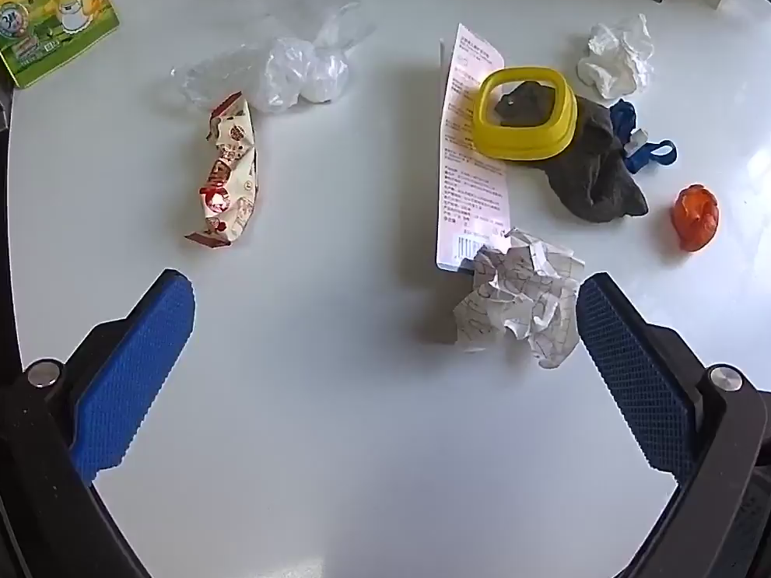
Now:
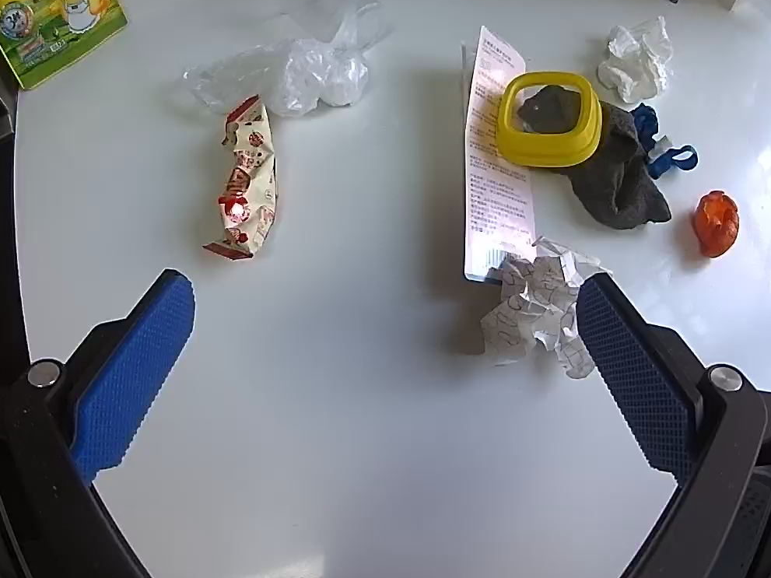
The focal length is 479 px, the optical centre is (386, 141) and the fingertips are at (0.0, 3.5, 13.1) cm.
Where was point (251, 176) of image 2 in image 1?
[232, 167]
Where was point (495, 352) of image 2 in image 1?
[467, 339]
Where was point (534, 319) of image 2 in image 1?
[503, 307]
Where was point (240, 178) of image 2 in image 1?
[220, 170]
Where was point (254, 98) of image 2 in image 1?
[237, 94]
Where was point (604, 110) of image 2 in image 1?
[579, 104]
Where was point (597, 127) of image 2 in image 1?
[572, 121]
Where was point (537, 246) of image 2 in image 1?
[510, 237]
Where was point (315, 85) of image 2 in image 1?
[295, 81]
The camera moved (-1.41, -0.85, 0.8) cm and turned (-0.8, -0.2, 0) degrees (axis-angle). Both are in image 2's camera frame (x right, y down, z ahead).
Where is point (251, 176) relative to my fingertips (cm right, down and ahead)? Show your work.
In image 1: (232, 167)
Lens distortion: too large to triangulate
Estimated depth: about 28.3 cm
Right of the camera: about -8.2 cm
Down from the camera: about 2.1 cm
Offset = (right, down, depth) - fingertips = (-8.2, 2.1, 28.3) - (0.0, 3.5, 13.1) = (-8.2, -1.4, 15.2) cm
Between the fingers? no
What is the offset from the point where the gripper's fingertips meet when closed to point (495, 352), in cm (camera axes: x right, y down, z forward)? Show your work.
In image 1: (467, 339)
Lens distortion: too large to triangulate
Estimated depth: about 24.0 cm
Right of the camera: about 6.0 cm
Down from the camera: about 11.6 cm
Offset = (right, down, depth) - fingertips = (6.0, 11.6, 24.0) - (0.0, 3.5, 13.1) = (6.0, 8.1, 10.9) cm
Between the fingers? no
